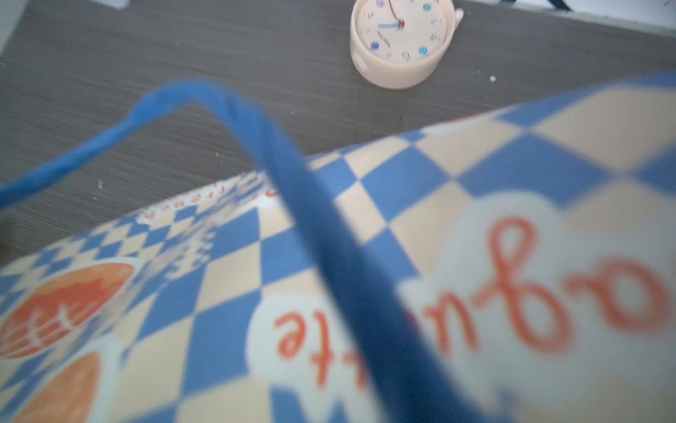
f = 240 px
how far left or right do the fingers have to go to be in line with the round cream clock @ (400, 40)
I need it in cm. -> right 9.9 cm
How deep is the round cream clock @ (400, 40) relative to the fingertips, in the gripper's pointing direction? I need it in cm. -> around 28.5 cm
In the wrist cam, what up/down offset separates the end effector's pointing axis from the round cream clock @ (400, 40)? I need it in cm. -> up 13.5 cm
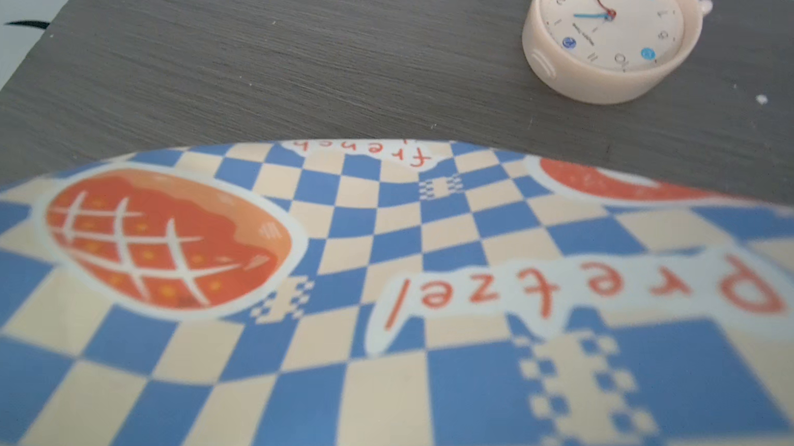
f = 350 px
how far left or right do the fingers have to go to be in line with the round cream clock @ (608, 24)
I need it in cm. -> right 20.3 cm
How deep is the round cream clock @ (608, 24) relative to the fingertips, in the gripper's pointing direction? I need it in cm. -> around 24.6 cm
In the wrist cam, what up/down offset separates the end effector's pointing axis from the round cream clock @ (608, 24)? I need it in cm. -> up 6.4 cm
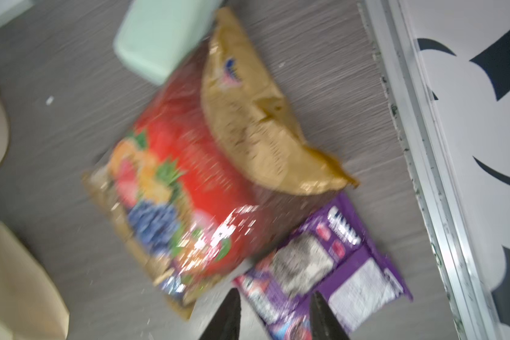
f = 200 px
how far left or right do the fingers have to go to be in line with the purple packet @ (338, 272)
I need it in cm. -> right 6.9 cm
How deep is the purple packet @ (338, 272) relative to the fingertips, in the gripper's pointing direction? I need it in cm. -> around 9.3 cm
